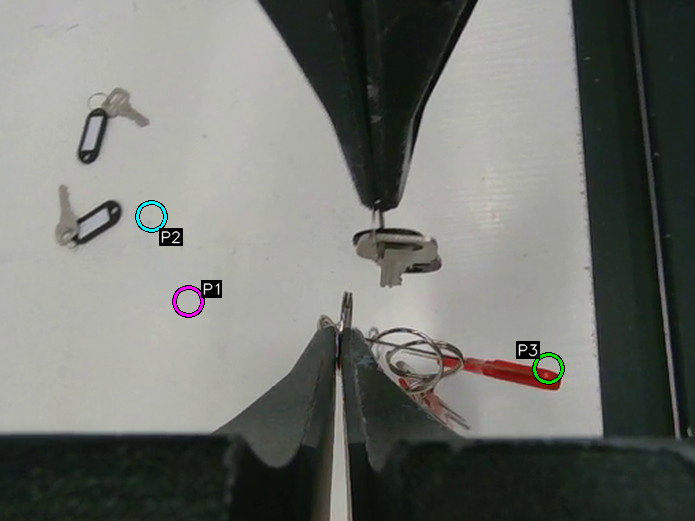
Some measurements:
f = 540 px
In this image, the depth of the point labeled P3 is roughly 29 cm.
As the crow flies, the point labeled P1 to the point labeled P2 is 8 cm.
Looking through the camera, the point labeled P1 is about 37 cm away.
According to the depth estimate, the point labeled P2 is 40 cm from the camera.
